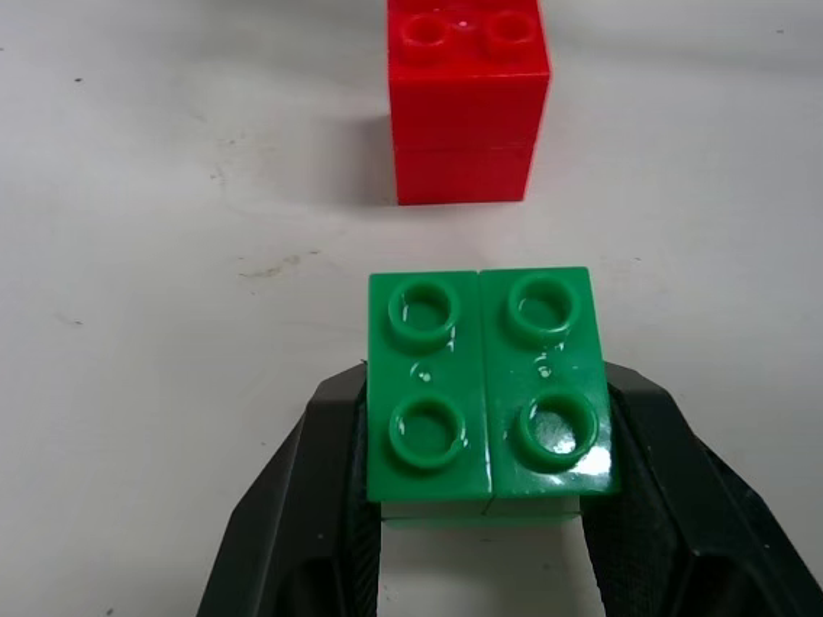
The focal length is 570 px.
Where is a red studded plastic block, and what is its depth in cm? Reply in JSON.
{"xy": [468, 99], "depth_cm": 10.7}
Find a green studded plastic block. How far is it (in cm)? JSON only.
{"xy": [475, 388], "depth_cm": 7.7}
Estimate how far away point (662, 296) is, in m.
0.122
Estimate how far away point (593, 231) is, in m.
0.130
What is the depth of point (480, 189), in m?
0.128
